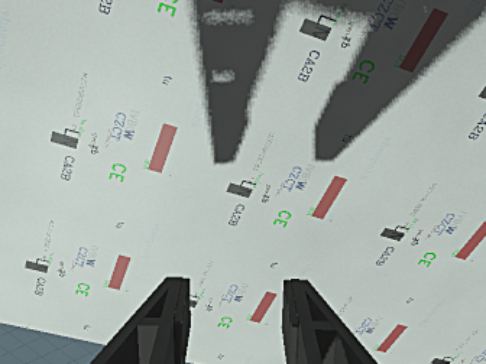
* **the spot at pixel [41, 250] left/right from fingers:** 7.0 cm left
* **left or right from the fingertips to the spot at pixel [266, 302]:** right
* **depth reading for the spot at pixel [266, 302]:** 18.8 cm
